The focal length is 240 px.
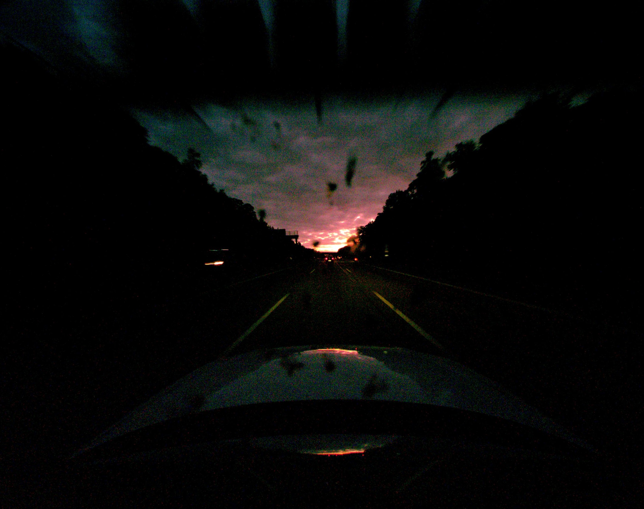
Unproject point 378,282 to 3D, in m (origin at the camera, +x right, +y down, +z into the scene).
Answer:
(2.74, 1.52, 12.70)

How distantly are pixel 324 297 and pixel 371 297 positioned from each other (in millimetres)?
1616

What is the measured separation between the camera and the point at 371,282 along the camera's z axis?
1262cm

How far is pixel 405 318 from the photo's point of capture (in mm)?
5597

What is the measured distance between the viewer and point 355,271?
21578 millimetres

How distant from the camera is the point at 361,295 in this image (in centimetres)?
879

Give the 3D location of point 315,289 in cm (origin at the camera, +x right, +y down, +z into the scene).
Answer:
(-49, 156, 1035)

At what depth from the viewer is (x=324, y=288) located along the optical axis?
35.7 ft

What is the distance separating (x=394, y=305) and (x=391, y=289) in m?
3.15

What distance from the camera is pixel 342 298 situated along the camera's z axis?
8.21 metres

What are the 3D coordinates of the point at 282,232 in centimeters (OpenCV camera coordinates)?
(-1036, -478, 5635)

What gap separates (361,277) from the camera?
50.3ft

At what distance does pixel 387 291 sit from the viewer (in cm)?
964

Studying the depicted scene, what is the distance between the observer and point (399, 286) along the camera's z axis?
11024mm
